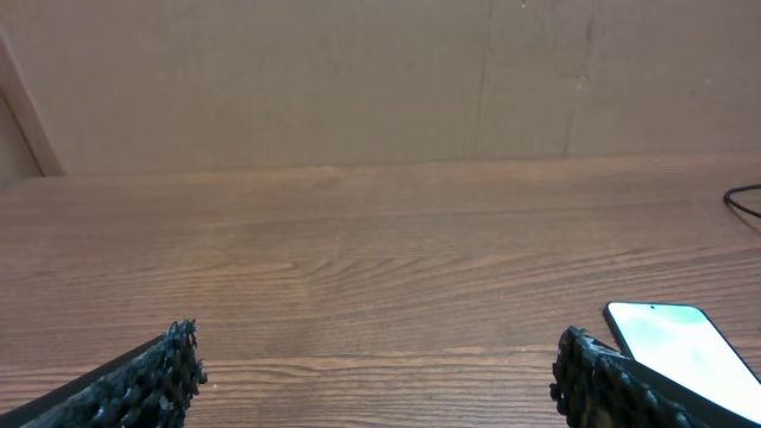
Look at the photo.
**Question:** Looking at the gripper, is the phone off to its left or its right?
**Answer:** Right.

**Question:** remaining fingertip advance to the phone? Report lengths in inches.
**Answer:** 6.0 in.

